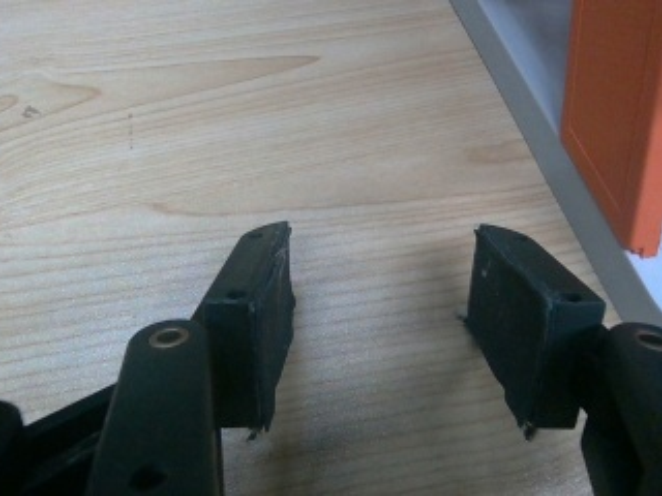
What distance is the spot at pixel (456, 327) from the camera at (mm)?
108
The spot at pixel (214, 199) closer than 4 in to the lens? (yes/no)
No.
